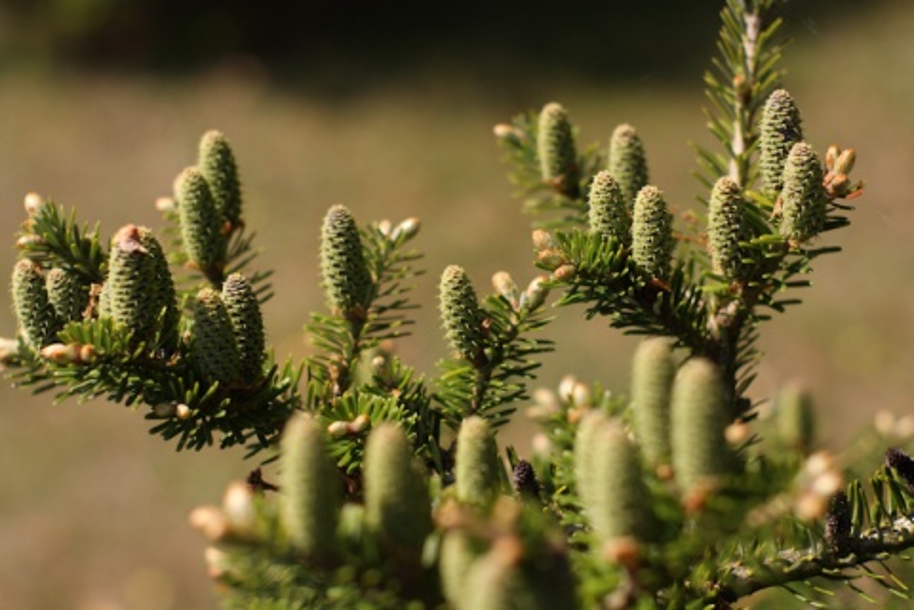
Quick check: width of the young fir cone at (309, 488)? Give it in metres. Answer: 0.018
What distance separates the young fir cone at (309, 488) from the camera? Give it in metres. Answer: 0.505
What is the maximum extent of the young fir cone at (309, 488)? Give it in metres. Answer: 0.045
